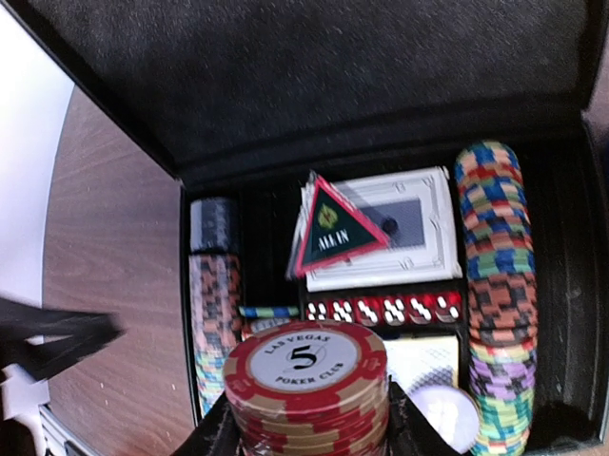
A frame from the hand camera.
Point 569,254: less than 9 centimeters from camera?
Nope.

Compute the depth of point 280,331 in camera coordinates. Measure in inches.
I'd say 3.3 inches.

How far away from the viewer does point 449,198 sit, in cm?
Point 449,198 sits about 17.2 centimeters away.

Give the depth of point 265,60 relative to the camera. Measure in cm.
Roughly 15.9 centimeters.

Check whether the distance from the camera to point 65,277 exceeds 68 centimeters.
Nope.

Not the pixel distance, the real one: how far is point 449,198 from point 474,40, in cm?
Around 8.9 centimeters.

